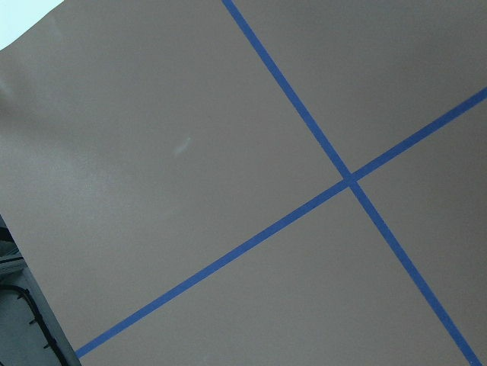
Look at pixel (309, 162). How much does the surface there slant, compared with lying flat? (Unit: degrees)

0

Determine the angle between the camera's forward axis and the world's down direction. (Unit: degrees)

10

